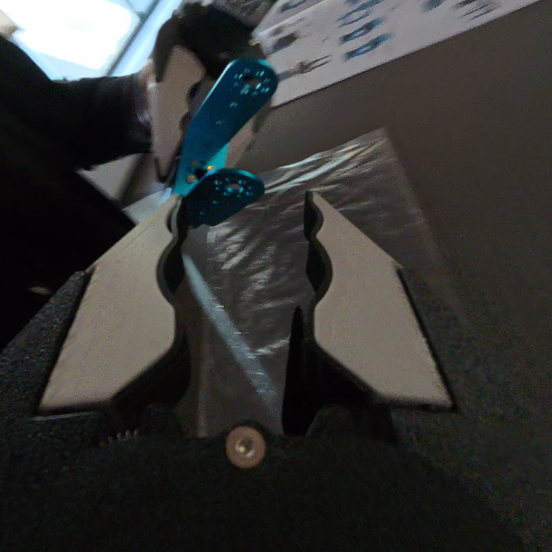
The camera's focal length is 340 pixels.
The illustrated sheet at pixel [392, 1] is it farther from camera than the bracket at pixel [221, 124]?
Yes.

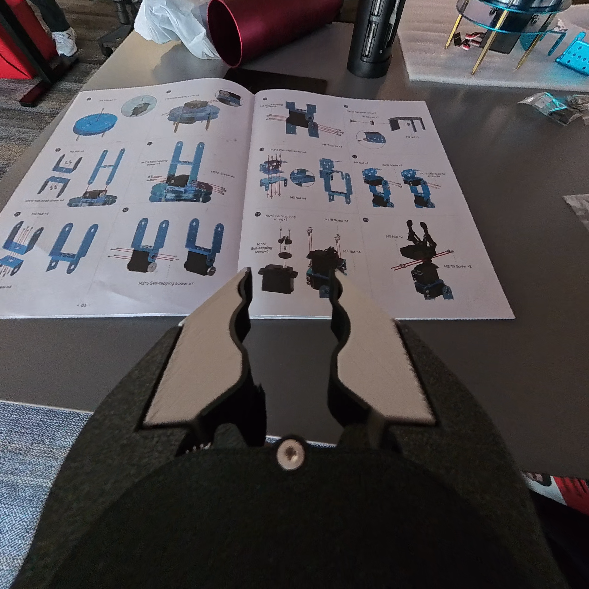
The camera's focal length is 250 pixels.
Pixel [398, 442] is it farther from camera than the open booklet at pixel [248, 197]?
No.

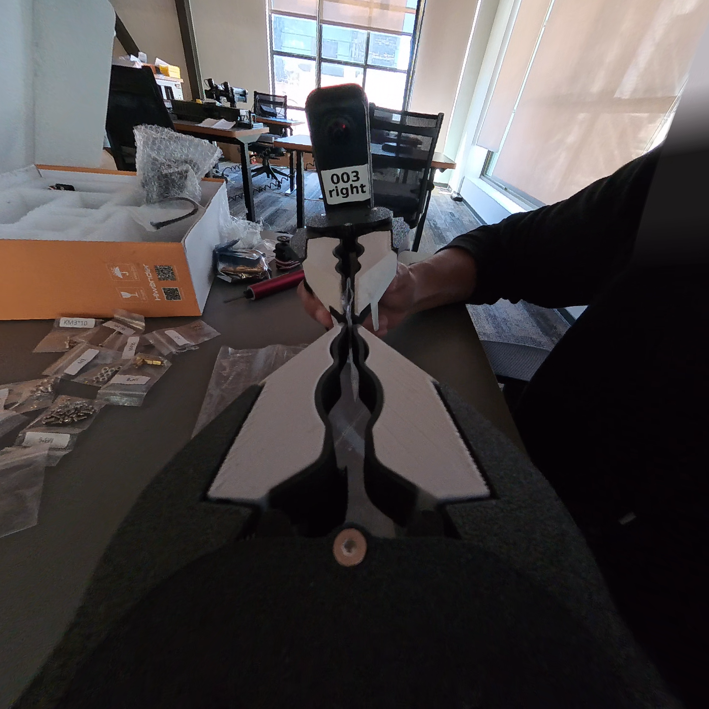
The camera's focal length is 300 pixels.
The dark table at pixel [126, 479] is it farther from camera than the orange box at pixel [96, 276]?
No.

